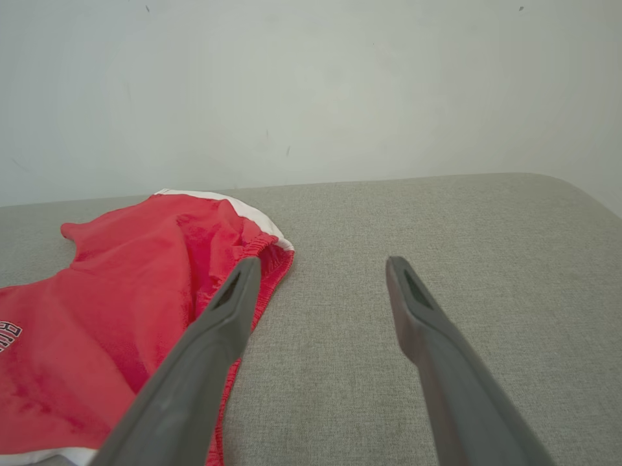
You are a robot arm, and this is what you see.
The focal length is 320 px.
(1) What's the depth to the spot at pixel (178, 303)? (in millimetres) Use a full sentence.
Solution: The distance from the camera to the spot at pixel (178, 303) is 225 millimetres.
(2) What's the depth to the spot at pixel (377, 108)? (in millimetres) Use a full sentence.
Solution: The distance from the camera to the spot at pixel (377, 108) is 530 millimetres.
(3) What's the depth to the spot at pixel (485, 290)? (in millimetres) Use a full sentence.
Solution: The distance from the camera to the spot at pixel (485, 290) is 248 millimetres.
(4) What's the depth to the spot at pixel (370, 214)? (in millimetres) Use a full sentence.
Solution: The distance from the camera to the spot at pixel (370, 214) is 355 millimetres.
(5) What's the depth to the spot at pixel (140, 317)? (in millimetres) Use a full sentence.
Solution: The distance from the camera to the spot at pixel (140, 317) is 226 millimetres.
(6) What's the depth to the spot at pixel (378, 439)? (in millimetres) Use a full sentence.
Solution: The distance from the camera to the spot at pixel (378, 439) is 179 millimetres.
